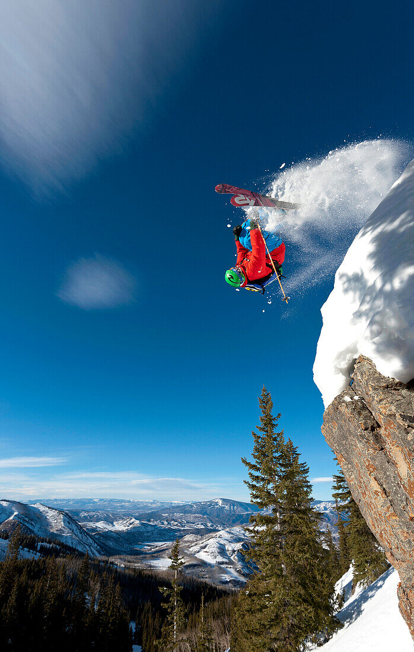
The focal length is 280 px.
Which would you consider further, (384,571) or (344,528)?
(344,528)

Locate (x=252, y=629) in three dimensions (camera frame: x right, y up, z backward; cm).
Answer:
(193, -1292, -1176)

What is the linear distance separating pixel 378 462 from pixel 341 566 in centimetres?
3771

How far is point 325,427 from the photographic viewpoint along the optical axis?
6.38 meters

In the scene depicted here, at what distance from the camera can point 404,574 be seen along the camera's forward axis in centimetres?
470

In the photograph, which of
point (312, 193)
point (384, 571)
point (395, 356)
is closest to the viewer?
point (395, 356)

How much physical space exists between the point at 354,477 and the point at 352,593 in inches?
924

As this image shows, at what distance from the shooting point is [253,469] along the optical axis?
14.1 meters

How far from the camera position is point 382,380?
4848 mm

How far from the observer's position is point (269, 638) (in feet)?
37.0

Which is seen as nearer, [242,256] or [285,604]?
[242,256]

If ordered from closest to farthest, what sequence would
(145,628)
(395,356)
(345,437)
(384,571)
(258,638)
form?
1. (395,356)
2. (345,437)
3. (258,638)
4. (384,571)
5. (145,628)

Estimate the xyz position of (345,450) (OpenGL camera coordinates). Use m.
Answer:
(2.89, -2.61, -5.76)

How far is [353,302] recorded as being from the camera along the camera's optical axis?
5.55 m

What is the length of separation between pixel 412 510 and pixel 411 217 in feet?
16.0

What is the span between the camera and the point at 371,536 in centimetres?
1944

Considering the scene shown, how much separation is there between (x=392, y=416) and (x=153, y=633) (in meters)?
95.9

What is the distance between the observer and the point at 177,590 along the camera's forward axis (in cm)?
2572

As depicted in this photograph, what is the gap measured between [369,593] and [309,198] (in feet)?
66.0

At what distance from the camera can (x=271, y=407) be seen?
1519 centimetres

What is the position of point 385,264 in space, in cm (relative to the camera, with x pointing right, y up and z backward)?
(321, 110, -495)

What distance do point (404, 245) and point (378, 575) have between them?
78.1 ft
